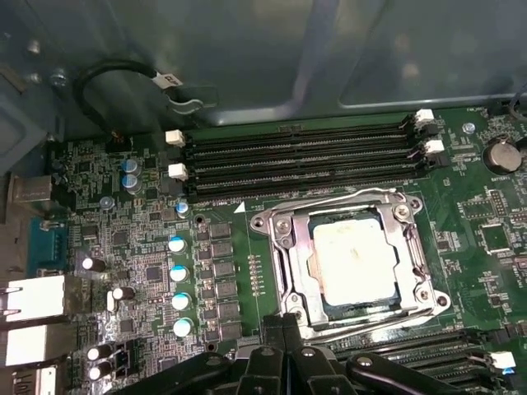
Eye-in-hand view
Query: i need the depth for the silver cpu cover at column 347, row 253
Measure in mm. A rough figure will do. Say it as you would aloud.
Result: one hundred seventy-four millimetres
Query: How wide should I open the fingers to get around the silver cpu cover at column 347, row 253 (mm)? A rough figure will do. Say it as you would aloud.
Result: eighty-three millimetres
